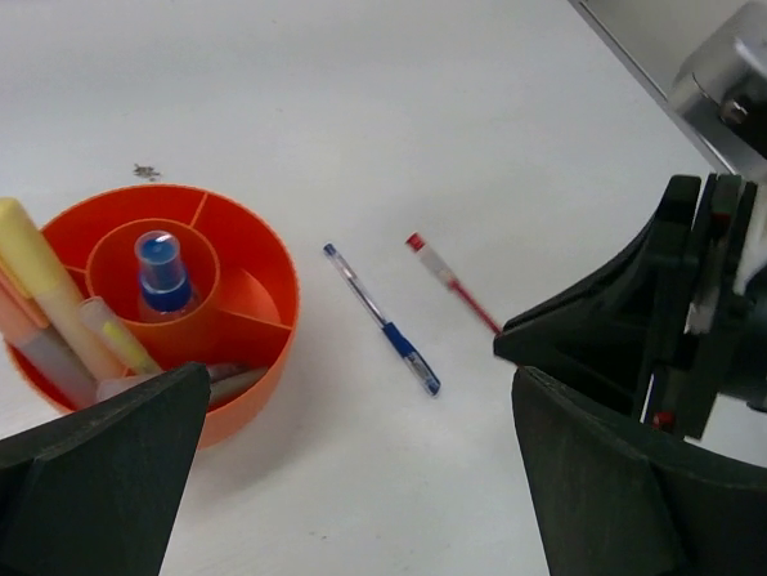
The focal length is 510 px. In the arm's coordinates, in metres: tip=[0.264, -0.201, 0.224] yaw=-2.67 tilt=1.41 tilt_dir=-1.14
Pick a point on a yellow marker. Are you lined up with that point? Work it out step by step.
Yellow marker: at (18, 248)
Going straight down, the gripper lands at: (287, 499)
Error right in the image ≈ -0.137 m
Error up in the image ≈ 0.073 m
Image right, in the arm's axes = (cos(yaw), sin(yaw)) = (cos(-2.67), sin(-2.67)) = (-0.891, -0.454)
Image up, in the arm's axes = (-sin(yaw), cos(yaw)) = (0.454, -0.891)
Move = error right × image right + error up × image up = -0.137 × (-0.891, -0.454) + 0.073 × (0.454, -0.891) = (0.155, -0.003) m
Goal = tip + move = (0.264, -0.201) + (0.155, -0.003) = (0.419, -0.204) m
Distance to move = √(0.155² + (-0.003)²) = 0.155 m
Lined up (within 0.02 m)? 0.155 ≥ 0.02, so no
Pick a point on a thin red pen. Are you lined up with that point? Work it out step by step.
Thin red pen: at (427, 257)
Going straight down, the gripper lands at: (287, 499)
Error right in the image ≈ 0.101 m
Error up in the image ≈ 0.205 m
Image right, in the arm's axes = (cos(yaw), sin(yaw)) = (cos(-2.67), sin(-2.67)) = (-0.891, -0.454)
Image up, in the arm's axes = (-sin(yaw), cos(yaw)) = (0.454, -0.891)
Move = error right × image right + error up × image up = 0.101 × (-0.891, -0.454) + 0.205 × (0.454, -0.891) = (0.003, -0.229) m
Goal = tip + move = (0.264, -0.201) + (0.003, -0.229) = (0.267, -0.430) m
Distance to move = √(0.003² + (-0.229)²) = 0.229 m
Lined up (within 0.02 m)? 0.229 ≥ 0.02, so no
